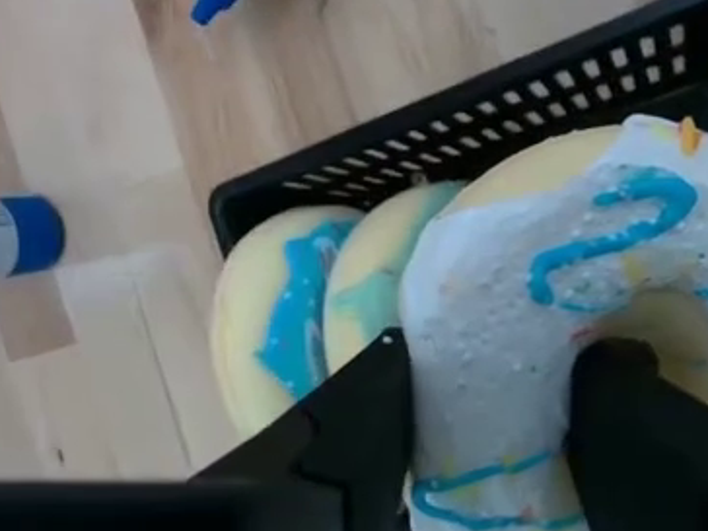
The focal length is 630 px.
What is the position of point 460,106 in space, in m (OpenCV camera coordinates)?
(0.025, -0.038, 0.147)

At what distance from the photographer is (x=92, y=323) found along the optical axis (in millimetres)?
295

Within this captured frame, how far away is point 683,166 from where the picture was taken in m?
0.08

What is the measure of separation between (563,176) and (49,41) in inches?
10.55

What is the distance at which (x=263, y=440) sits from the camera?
0.227 feet

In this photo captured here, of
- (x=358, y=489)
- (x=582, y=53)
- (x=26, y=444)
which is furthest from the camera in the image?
(x=26, y=444)

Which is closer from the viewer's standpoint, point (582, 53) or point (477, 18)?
point (582, 53)

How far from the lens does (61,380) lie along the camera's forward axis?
1.020 feet

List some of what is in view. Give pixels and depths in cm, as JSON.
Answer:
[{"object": "donut", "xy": [658, 323], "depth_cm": 9.1}]

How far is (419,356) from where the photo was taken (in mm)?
90

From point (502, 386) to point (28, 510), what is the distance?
0.06 m

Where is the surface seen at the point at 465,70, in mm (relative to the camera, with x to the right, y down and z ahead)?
(36, -63, 200)

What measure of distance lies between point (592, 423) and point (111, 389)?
0.26 m

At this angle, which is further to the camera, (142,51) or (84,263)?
(84,263)

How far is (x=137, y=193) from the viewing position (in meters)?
0.27

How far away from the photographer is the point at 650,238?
80mm

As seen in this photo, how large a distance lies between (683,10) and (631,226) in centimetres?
7.1

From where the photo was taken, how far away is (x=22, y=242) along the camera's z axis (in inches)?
10.86
